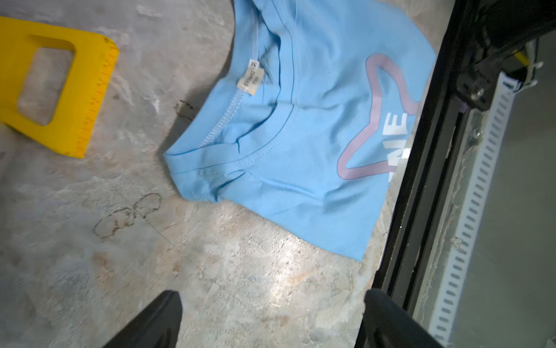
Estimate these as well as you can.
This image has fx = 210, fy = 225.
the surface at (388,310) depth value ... 8 centimeters
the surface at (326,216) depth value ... 23 centimeters
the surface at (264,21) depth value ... 22 centimeters
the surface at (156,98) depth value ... 20 centimeters
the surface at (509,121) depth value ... 32 centimeters
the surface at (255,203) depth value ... 20 centimeters
